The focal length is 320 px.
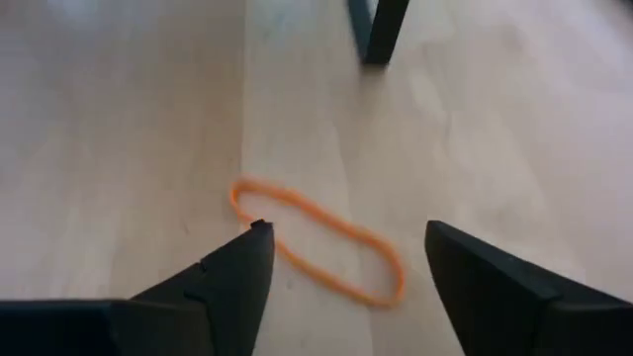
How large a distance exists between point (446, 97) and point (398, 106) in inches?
1.32

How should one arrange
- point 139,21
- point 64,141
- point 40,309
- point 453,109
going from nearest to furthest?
1. point 40,309
2. point 64,141
3. point 453,109
4. point 139,21

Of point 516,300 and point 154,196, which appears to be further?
point 154,196

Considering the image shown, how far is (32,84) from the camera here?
0.174 meters

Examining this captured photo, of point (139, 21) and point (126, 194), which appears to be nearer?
point (126, 194)

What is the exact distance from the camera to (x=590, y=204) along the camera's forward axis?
0.159 metres

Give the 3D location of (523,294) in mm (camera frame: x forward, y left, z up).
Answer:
(61, -40, -22)

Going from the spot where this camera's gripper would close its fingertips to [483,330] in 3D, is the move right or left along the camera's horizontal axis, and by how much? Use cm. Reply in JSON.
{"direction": "right", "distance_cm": 2.9}

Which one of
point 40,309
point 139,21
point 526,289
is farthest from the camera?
point 139,21

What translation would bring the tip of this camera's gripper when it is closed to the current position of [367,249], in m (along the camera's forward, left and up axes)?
(0.028, -0.011, -0.012)

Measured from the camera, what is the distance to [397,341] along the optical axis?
0.387 feet

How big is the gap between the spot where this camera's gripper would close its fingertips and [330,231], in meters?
0.031

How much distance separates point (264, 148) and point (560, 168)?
159mm

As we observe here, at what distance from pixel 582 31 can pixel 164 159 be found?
0.319 meters

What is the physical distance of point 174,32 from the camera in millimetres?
210

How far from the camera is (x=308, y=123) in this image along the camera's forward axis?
174 millimetres

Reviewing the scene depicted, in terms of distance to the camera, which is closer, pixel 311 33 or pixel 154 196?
pixel 154 196

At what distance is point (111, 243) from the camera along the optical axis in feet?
0.424

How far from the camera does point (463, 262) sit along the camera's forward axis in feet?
0.268

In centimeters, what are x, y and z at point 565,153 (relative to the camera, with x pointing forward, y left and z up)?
(17.6, -13.9, 1.5)

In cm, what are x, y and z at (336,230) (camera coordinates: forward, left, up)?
(14.0, -0.8, -2.3)

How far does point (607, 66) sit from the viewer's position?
0.739 ft

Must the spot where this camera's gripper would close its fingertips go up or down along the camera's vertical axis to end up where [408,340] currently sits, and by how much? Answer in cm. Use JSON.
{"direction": "down", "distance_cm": 4.2}

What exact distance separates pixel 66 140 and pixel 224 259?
135 millimetres

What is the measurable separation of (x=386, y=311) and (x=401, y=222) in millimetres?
40

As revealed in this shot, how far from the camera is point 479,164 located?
0.167m

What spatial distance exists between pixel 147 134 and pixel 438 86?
0.560ft
